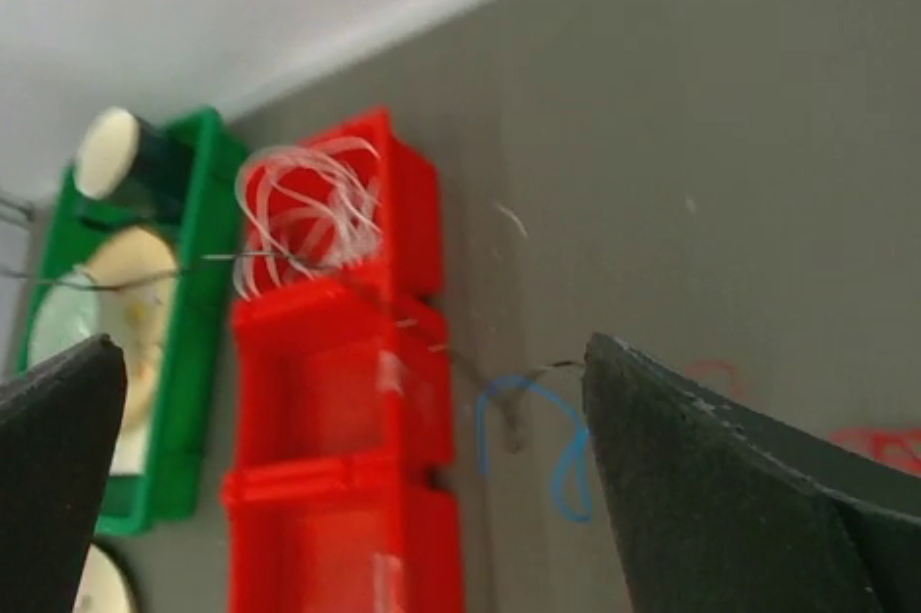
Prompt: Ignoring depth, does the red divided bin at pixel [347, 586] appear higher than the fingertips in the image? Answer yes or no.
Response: no

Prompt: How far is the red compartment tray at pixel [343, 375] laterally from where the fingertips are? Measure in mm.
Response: left: 16 mm

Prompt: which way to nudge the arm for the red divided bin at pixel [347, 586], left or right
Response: left

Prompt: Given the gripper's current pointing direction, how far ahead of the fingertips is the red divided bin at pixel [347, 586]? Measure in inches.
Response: roughly 2.8 in

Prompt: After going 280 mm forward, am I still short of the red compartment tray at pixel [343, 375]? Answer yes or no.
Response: no

